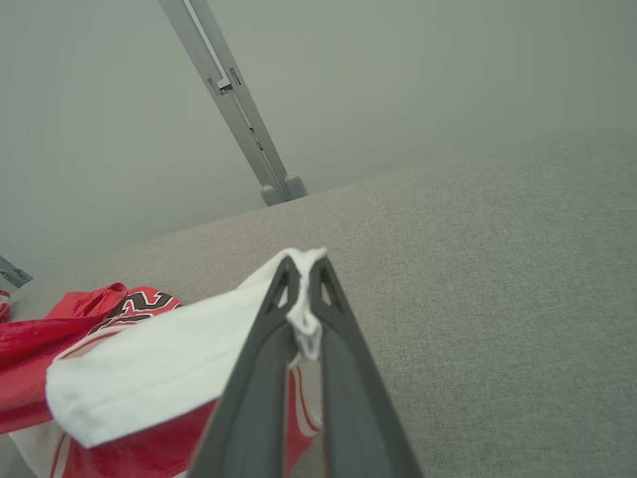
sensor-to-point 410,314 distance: 270 mm
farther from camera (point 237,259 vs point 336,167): Point 336,167
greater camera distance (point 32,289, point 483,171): Point 32,289
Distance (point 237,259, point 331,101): 429 mm
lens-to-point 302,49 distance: 601 mm
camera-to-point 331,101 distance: 668 mm
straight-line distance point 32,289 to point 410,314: 645 mm
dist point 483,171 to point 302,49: 413 mm
